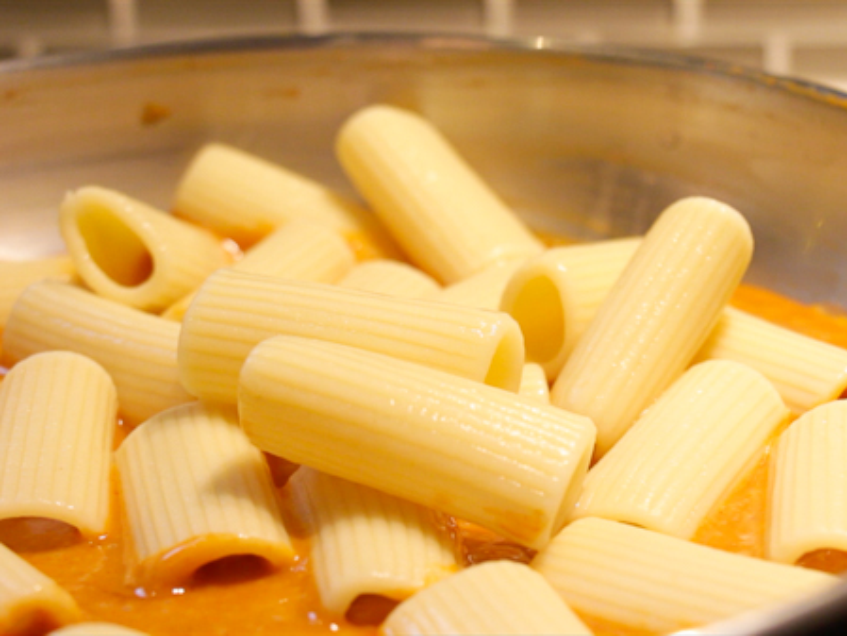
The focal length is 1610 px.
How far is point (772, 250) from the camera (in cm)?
28.8
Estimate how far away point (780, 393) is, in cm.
24.1
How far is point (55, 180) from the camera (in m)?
0.306
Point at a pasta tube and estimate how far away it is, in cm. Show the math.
Pixel: (417, 435)
Endpoints: (240, 378), (580, 484)
Size in the image = √((580 − 240)² + (484 − 378)²) = 356 px
Real size ≈ 4.6 cm
Depth = focal length × real size ÷ size in the image = 1610 × 4.6 ÷ 356 = 20.8 cm
